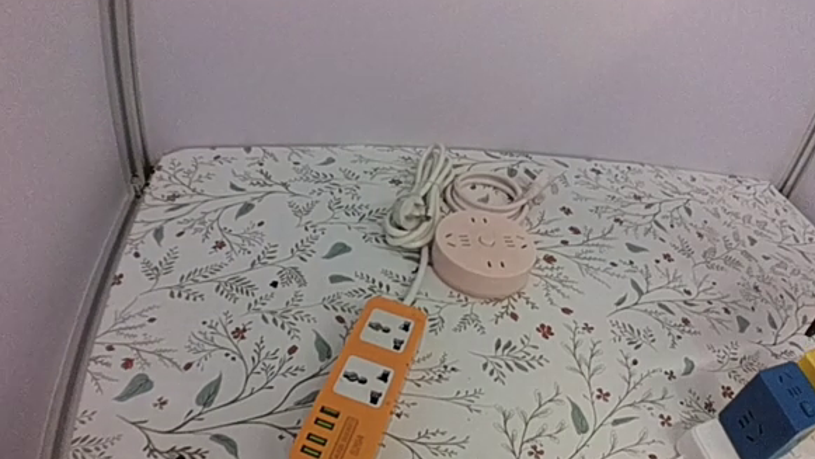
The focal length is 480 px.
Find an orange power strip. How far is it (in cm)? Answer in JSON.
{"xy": [338, 440], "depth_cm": 27.9}
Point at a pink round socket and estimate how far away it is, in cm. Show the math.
Position in the image: (484, 256)
Edges: (435, 238), (529, 270)
Apparent size = √((529 − 435)² + (270 − 238)²) = 99 px
Physical size ≈ 9.2 cm
Distance from the camera = focal length × physical size / apparent size = 480 × 9.2 / 99 = 44.6 cm
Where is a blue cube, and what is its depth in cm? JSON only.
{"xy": [775, 411], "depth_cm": 28.4}
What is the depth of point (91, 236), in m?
0.41
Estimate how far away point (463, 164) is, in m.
0.61
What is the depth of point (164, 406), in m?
0.30
